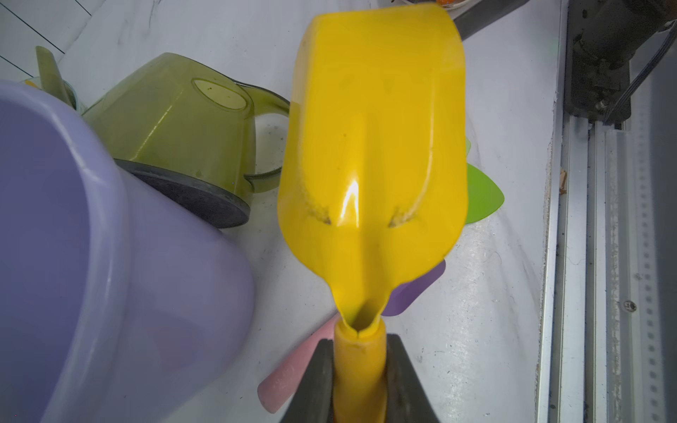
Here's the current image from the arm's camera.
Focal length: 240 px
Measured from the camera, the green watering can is 0.189 m away.
